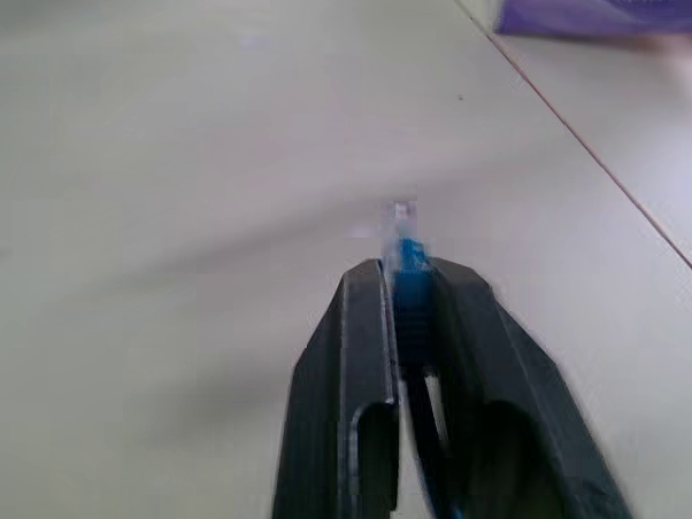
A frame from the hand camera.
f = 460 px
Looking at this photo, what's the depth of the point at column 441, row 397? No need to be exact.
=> 7 cm
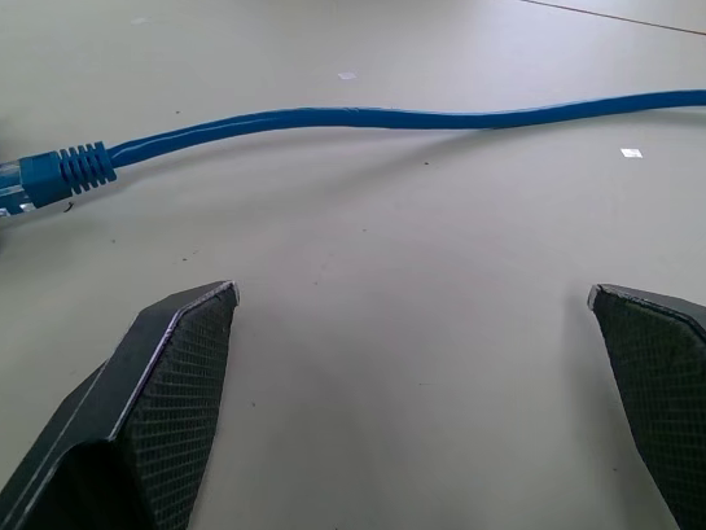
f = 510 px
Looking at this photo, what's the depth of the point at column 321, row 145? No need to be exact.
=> 14 cm
